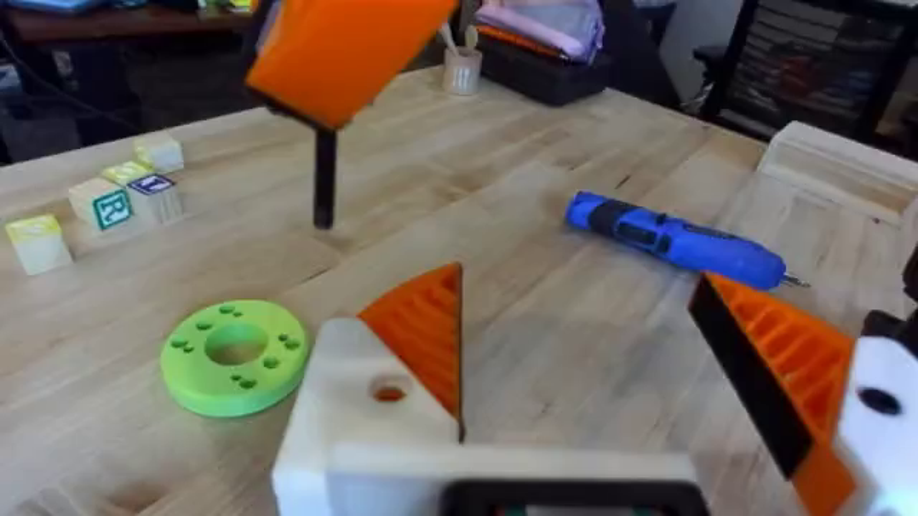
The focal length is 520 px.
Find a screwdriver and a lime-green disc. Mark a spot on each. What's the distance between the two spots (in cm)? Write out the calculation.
Screwdriver: pixel (696, 248), depth ~ 49.7 cm
Lime-green disc: pixel (234, 356), depth ~ 35.8 cm
Offset in the image plane ~ 38.9 cm
Depth offset = 49.7 - 35.8 = 13.9 cm
Total distance = sqrt(offset in the image plane**2 + depth offset**2) = sqrt(38.9**2 + 13.9**2) = 41.3 cm
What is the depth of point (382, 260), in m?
0.470
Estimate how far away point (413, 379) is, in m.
0.106
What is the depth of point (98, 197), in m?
0.441
